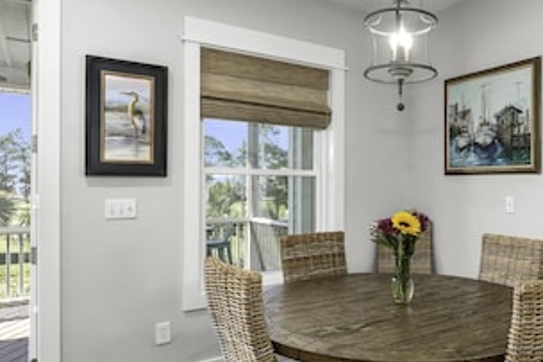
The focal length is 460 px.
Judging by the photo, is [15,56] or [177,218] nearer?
[177,218]

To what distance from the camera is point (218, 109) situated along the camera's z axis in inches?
128

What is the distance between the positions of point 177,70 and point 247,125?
605 millimetres

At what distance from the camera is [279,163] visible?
360 centimetres

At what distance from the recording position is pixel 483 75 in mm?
3115

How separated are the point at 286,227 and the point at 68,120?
1.58 m

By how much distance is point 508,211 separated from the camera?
291 cm

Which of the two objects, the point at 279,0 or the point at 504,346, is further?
the point at 279,0

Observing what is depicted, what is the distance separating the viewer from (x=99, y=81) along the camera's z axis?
2916 millimetres

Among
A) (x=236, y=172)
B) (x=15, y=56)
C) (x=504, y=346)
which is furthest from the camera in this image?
(x=15, y=56)

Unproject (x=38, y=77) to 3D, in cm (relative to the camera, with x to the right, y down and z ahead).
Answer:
(-116, -55, 284)

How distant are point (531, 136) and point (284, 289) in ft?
6.06

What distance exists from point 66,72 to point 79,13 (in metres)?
0.34

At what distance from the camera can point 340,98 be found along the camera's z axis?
11.7 feet

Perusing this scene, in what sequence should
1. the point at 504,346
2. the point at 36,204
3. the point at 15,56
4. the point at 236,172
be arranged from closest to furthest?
the point at 504,346 → the point at 36,204 → the point at 236,172 → the point at 15,56

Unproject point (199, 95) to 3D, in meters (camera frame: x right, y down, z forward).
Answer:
(-0.41, -0.55, 3.17)

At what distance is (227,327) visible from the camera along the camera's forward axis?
1644 mm

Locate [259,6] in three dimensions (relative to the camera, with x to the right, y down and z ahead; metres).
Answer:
(-0.04, -1.21, 3.32)

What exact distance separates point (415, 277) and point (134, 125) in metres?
1.85

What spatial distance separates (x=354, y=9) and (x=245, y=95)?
1180mm

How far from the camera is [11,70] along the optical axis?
6.02 meters

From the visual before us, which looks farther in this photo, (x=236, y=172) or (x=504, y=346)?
(x=236, y=172)

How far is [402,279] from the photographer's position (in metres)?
1.99
